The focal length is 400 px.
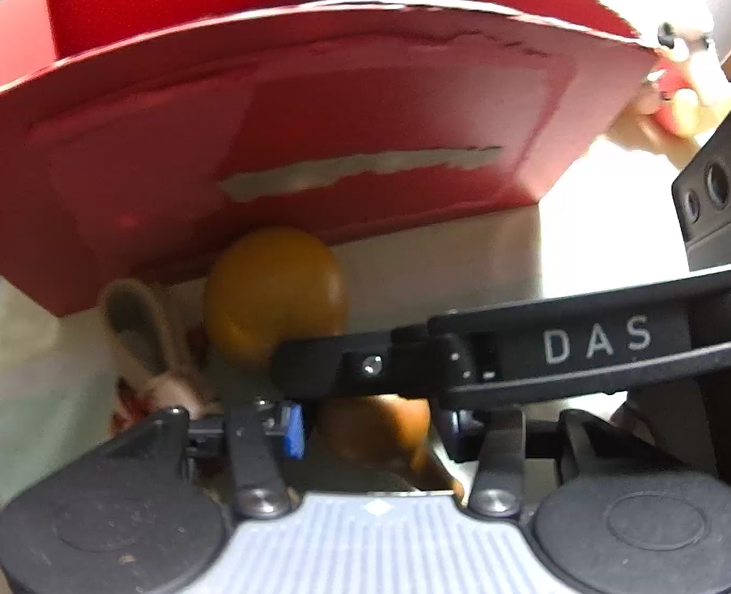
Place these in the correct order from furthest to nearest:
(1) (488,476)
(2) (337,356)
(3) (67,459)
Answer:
(3) (67,459), (2) (337,356), (1) (488,476)

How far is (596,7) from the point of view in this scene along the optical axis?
0.433ft

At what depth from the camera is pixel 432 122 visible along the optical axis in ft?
0.425

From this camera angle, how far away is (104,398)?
0.151m

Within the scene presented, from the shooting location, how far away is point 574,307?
0.234 feet

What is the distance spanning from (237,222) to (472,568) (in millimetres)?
141

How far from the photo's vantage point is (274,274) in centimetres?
13.5

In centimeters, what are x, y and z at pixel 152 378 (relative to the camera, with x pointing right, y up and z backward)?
(-7.4, -2.9, -12.2)

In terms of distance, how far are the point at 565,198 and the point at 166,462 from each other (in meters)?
0.263

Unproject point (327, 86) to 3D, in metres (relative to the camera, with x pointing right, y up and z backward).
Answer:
(-0.011, 0.059, -0.100)

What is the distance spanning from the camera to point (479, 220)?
21.8 cm

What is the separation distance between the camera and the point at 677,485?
5.2 cm

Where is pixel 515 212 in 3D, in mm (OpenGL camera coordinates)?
(91, 51, -225)

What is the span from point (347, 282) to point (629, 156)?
0.907 feet

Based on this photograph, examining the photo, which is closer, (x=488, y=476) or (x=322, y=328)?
(x=488, y=476)

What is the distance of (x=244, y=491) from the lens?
0.064 m

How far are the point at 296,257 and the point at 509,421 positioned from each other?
8.8cm

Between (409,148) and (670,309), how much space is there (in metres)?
0.108

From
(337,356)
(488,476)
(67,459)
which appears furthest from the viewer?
(67,459)

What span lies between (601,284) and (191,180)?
22.8 cm

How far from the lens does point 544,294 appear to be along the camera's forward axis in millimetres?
206

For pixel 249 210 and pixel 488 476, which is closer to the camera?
pixel 488 476

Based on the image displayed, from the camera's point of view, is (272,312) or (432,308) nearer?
(272,312)
